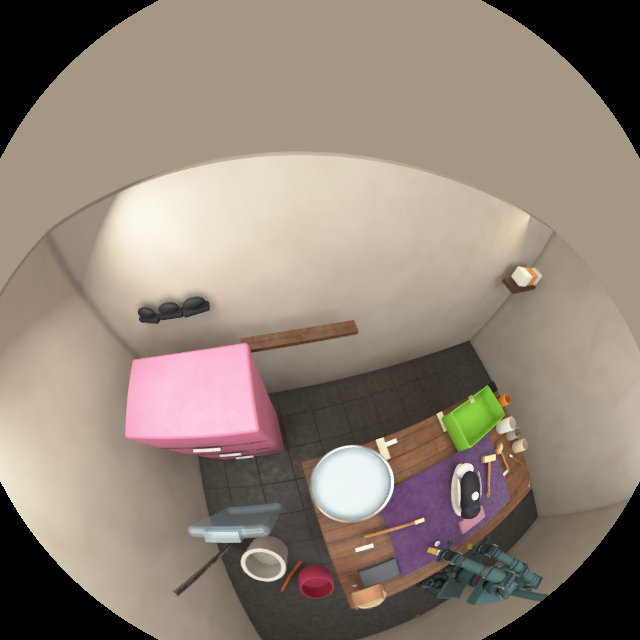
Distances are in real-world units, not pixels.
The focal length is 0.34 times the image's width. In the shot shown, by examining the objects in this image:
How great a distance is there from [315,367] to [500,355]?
233.1cm

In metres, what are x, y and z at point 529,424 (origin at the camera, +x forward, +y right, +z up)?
(1.494, 2.527, -1.261)

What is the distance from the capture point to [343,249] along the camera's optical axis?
0.87m

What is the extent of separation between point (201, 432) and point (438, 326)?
1954 millimetres

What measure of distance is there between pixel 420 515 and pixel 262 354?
1.43 metres

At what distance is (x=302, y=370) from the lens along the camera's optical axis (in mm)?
1714

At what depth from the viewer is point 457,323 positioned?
1900 millimetres

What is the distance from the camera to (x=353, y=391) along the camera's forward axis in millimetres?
2041

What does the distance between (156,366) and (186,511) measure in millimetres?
1215

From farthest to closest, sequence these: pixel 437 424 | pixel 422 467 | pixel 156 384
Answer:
pixel 437 424 → pixel 422 467 → pixel 156 384

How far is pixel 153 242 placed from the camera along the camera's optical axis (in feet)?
1.91

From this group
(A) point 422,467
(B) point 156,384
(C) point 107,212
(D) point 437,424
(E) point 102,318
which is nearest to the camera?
(C) point 107,212

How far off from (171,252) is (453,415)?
1812 millimetres

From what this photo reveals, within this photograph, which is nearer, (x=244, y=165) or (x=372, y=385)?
(x=244, y=165)

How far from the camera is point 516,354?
1783mm

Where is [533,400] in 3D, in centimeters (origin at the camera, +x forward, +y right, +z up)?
(149.4, 247.6, -93.3)

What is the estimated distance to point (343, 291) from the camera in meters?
1.08

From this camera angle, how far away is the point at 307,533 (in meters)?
1.16

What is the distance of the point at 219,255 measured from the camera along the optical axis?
2.395ft

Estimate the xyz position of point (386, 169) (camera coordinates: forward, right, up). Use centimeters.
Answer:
(61.2, 23.6, 53.4)

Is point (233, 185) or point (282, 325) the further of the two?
point (282, 325)

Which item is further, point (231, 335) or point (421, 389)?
point (421, 389)

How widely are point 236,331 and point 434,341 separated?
1.95 meters
